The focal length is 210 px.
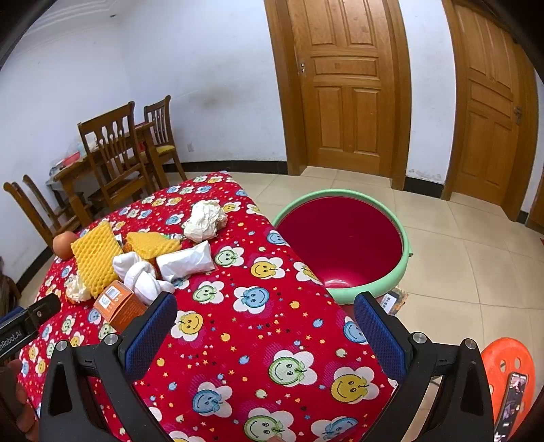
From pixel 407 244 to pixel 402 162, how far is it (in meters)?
1.365

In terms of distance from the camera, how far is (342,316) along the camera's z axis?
179 millimetres

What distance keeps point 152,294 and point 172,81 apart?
2309 millimetres

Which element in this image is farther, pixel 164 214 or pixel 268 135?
pixel 268 135

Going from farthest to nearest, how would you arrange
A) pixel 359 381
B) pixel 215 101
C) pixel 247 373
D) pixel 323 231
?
pixel 215 101, pixel 323 231, pixel 247 373, pixel 359 381

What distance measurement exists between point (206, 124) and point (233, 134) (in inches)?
12.91

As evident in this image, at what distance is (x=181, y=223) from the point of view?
35.1cm

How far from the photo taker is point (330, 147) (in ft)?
5.495

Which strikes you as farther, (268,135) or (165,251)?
(268,135)

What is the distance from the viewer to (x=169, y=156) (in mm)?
1607

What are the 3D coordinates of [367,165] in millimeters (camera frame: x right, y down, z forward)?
(863, -584, 1597)

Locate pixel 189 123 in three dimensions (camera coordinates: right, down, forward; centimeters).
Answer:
(-81.2, -113.3, 187.1)

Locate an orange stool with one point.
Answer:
(507, 364)

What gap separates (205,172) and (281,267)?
214.4 centimetres

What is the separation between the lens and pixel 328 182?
160.2 cm

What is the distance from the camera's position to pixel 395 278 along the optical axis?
0.769 feet

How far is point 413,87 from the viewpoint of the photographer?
87.4cm

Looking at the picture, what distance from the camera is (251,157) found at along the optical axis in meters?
1.853
